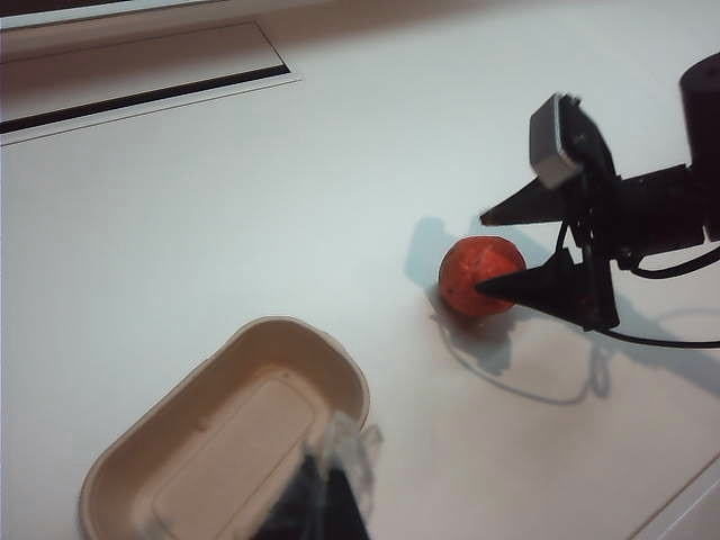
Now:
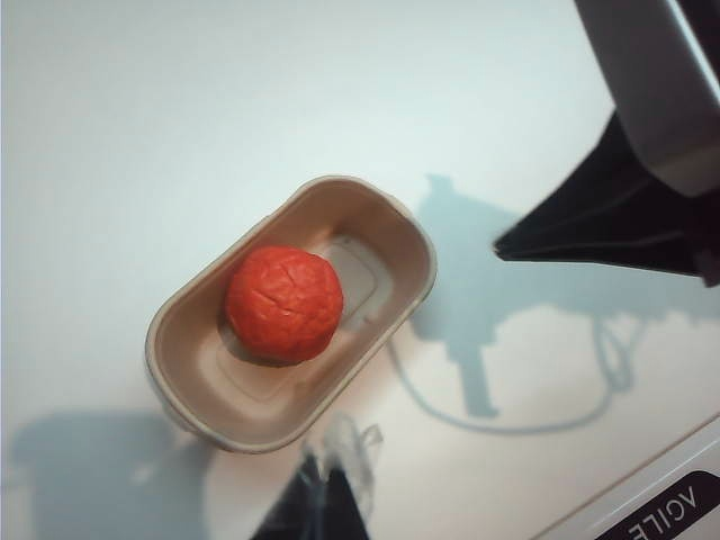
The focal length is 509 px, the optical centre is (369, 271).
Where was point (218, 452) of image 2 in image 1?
out of view
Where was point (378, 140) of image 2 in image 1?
[313, 276]
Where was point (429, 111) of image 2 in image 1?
[358, 249]
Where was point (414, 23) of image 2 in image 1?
[342, 173]
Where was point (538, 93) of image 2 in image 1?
[453, 230]
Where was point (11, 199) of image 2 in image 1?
out of view
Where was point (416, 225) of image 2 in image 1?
[347, 358]
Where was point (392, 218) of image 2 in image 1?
[325, 353]
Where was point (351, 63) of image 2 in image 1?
[287, 209]
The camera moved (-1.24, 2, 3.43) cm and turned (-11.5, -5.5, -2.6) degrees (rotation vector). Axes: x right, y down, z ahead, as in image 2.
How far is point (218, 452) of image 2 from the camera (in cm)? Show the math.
Same point in image 1: out of view, so can't triangulate
Depth ≈ 32.9 cm
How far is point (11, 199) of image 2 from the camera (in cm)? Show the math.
Same point in image 1: out of view, so can't triangulate
Depth ≈ 36.5 cm
